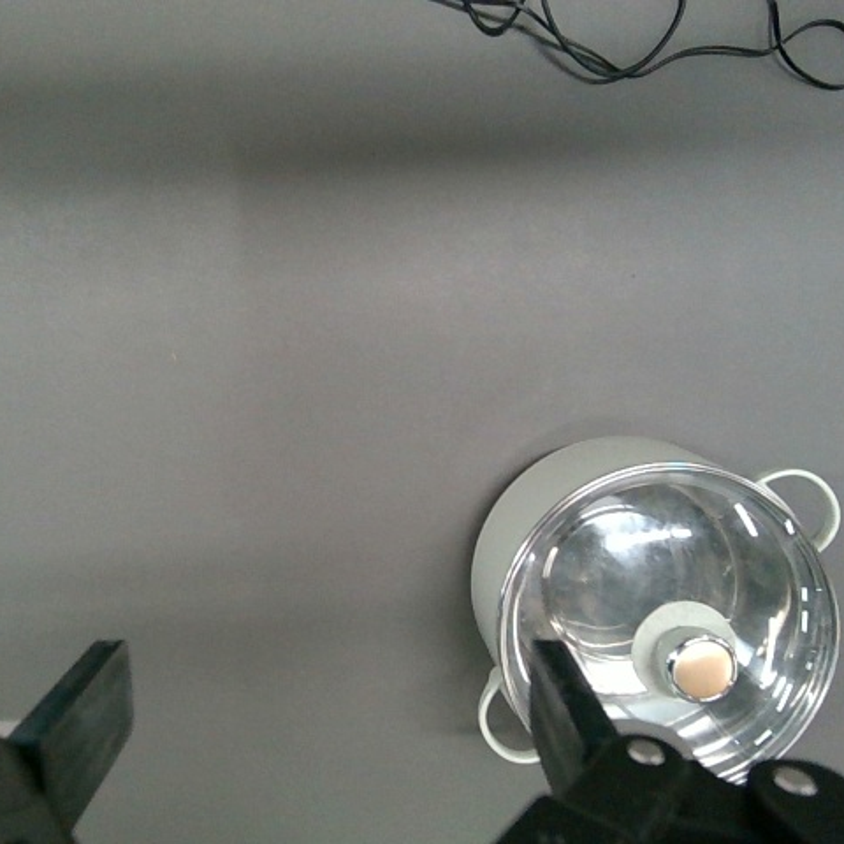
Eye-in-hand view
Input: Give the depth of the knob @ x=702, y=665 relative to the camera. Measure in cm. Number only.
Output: 42.2
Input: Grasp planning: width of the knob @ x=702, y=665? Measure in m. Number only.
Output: 0.043
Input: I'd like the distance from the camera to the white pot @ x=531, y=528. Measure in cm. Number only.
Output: 49.0
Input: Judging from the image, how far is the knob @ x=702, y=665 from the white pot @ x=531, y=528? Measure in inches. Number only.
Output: 5.4
